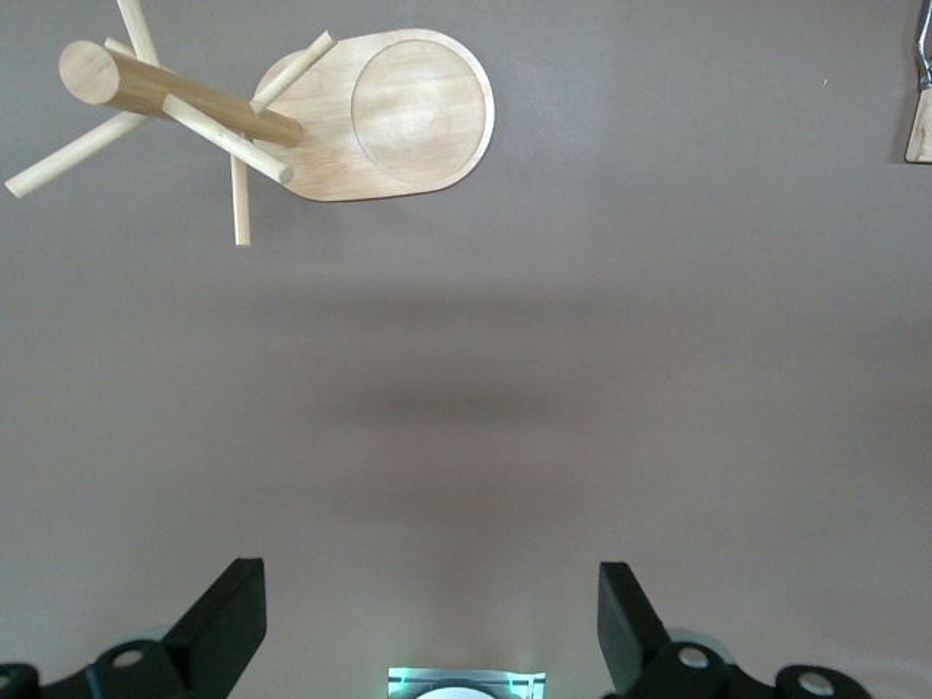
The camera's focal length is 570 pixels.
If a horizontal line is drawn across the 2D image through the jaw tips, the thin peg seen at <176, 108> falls above it.
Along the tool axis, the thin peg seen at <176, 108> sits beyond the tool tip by 13.0 centimetres.
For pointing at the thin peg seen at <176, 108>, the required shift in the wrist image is up.
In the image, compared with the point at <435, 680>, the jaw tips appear higher.
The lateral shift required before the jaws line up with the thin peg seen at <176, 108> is 13.6 centimetres to the left.
